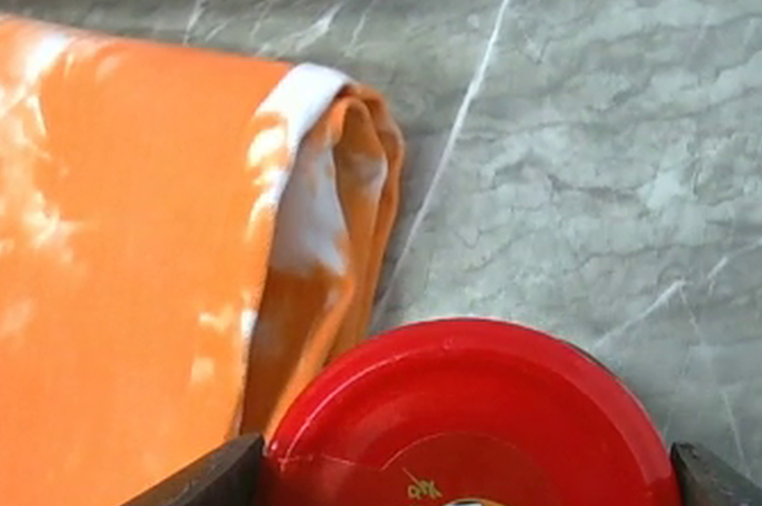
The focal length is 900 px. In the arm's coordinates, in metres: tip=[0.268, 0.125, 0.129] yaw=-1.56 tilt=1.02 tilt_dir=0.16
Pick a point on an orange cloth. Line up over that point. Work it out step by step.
Orange cloth: pixel (1, 290)
Where the gripper would land: (464, 465)
Error right in the image ~ -0.175 m
Error up in the image ~ 0.054 m
Image right, in the arm's axes = (cos(yaw), sin(yaw)) = (cos(-1.56), sin(-1.56)) = (0.011, -1.000)
Image up, in the arm's axes = (-sin(yaw), cos(yaw)) = (1.000, 0.011)
Move = error right * image right + error up * image up = -0.175 * (0.011, -1.000) + 0.054 * (1.000, 0.011) = (0.052, 0.176) m
Target = tip + move = (0.268, 0.125) + (0.052, 0.176) = (0.320, 0.301) m
Length of the move = sqrt(0.052**2 + 0.176**2) = 0.184 m
Lined up before moving (within 0.02 m)? 0.184 >= 0.02, so no
